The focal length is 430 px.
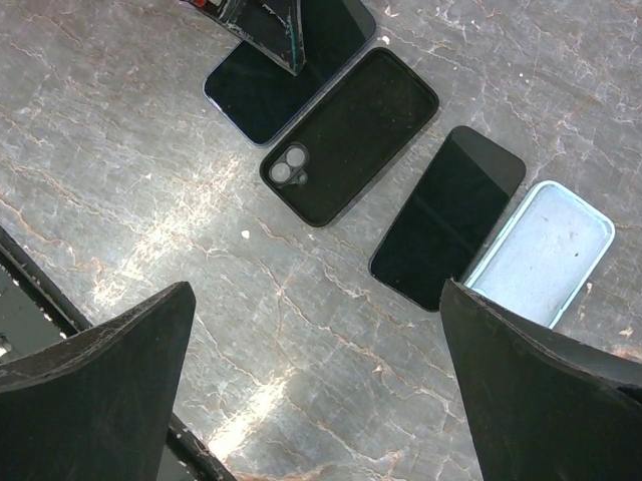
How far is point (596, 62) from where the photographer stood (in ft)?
1.178

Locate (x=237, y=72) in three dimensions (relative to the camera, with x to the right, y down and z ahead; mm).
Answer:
(-71, -143, 369)

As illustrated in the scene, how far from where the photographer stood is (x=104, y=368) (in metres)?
0.088

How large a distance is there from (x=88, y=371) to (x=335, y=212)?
28.4cm

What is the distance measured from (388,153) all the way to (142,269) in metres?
0.231

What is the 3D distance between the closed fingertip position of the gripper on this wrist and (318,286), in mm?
215

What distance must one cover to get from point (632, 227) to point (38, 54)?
0.531 metres

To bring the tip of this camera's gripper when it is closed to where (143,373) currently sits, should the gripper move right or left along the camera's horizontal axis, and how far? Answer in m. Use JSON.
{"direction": "left", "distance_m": 0.043}

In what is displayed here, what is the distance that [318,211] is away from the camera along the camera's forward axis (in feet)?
1.188

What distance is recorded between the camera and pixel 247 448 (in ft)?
1.188

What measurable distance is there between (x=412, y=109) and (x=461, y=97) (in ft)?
0.142

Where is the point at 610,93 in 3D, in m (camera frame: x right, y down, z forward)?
(0.242, -0.123, 0.358)

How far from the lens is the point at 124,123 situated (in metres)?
0.375

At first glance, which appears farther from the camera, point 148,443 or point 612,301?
point 612,301

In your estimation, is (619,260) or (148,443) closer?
(148,443)

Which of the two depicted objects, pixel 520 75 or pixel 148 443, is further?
pixel 520 75

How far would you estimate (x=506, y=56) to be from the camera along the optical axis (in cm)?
36.2

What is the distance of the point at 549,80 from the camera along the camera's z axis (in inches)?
14.19

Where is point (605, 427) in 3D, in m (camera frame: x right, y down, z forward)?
(0.043, 0.028, 0.064)

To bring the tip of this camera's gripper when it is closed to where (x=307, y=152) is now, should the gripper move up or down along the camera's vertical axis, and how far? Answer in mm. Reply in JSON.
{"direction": "up", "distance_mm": 91}

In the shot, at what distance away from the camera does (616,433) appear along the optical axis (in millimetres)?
62

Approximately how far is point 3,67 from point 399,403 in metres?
0.453

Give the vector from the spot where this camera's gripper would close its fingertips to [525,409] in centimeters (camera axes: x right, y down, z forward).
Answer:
(4.4, 1.7, -6.0)

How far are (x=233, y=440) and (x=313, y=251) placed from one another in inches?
6.84

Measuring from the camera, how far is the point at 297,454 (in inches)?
14.18
